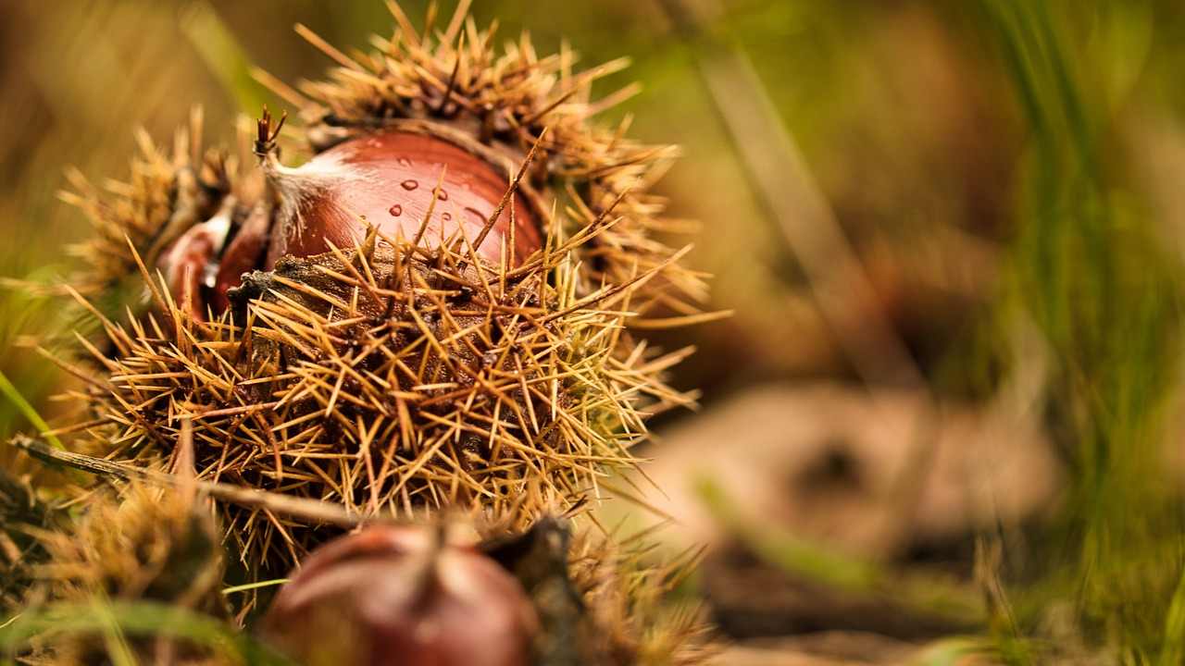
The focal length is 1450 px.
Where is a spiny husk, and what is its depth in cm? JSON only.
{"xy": [388, 388], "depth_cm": 15.4}
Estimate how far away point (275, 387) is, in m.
0.16
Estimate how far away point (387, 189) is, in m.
0.17
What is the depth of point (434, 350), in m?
0.16
